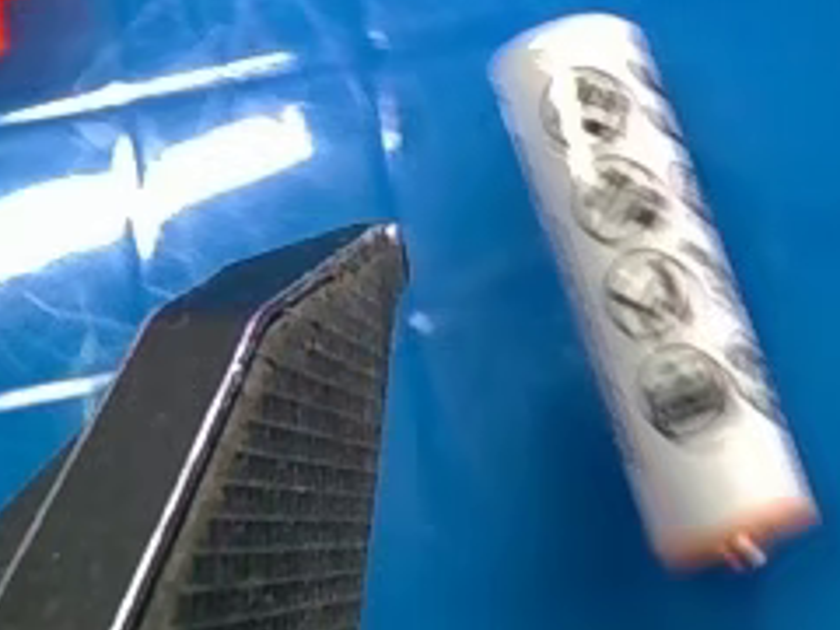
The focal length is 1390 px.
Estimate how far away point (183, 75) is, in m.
0.142
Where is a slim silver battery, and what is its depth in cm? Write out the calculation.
Location: (656, 337)
Edges: (561, 18), (746, 565)
Apparent size = √((746 - 561)² + (565 - 18)²) = 577 px
Actual size ≈ 5.2 cm
Depth = focal length · actual size / apparent size = 1390 · 5.2 / 577 = 12.5 cm
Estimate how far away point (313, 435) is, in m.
0.081
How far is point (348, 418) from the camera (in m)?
0.089
